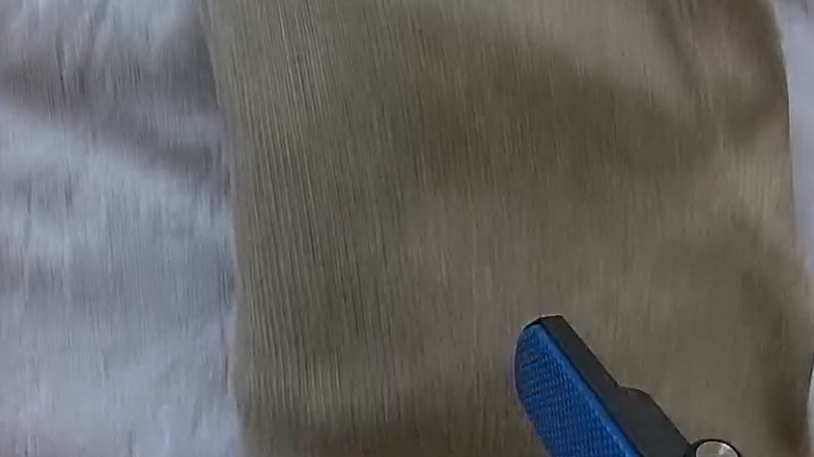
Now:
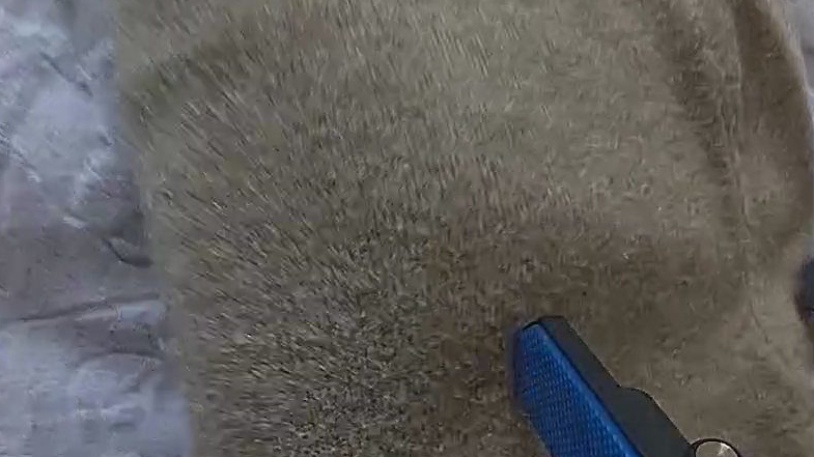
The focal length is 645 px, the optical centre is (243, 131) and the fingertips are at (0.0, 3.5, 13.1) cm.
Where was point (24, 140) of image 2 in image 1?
[117, 2]
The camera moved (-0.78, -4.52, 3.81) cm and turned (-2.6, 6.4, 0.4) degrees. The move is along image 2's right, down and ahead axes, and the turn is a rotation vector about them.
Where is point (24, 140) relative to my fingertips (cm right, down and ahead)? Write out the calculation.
Same point in image 1: (117, 2)
Lens distortion: small
With the camera's turn undone = (117, 2) rotated by (2.6, -6.4, -0.4) degrees = (37, -32)
Disparity in y = -32 - 140 = -172 px
Pixels from centre = -32 - 131 = -163 px
Depth = (focal length · move down - pixels from centre · move ahead) / disparity = (645 · (-4.52) - (-163) · 3.81) / (-172) = (-2915.4 - (-621.03)) / (-172) = -2294.37 / (-172) = 13.3 cm
Right of the camera ≈ -4.8 cm
Down from the camera ≈ 0.2 cm
Offset = (right, down, depth) - fingertips = (-4.8, 0.2, 13.3) - (0.0, 3.5, 13.1) = (-4.8, -3.3, 0.2) cm
Between the fingers? no
